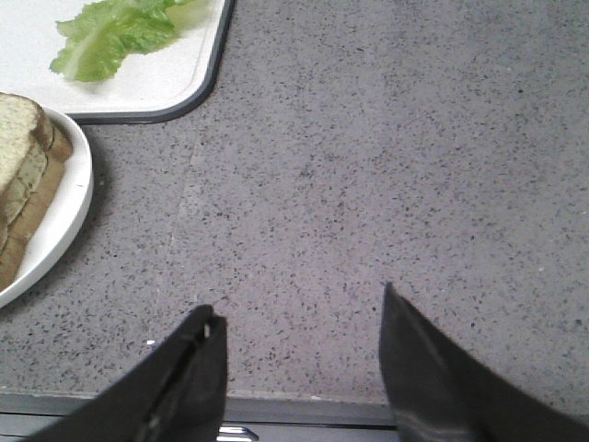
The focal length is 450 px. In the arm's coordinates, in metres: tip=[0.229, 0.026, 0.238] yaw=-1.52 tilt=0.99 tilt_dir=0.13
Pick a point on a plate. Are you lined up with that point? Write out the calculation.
Plate: pixel (62, 221)
Where the gripper would land if lowered straight down: (341, 435)
Error right in the picture ≈ -0.173 m
Error up in the picture ≈ 0.131 m
Picture right, in the arm's axes = (cos(yaw), sin(yaw)) = (cos(-1.52), sin(-1.52)) = (0.051, -0.999)
Picture up, in the arm's axes = (-sin(yaw), cos(yaw)) = (0.999, 0.051)
Move = error right * picture right + error up * picture up = -0.173 * (0.051, -0.999) + 0.131 * (0.999, 0.051) = (0.122, 0.180) m
Target = tip + move = (0.229, 0.026) + (0.122, 0.180) = (0.351, 0.206) m
Length of the move = sqrt(0.122^2 + 0.180^2) = 0.217 m
Lined up (within 0.02 m)? 0.217 >= 0.02, so no
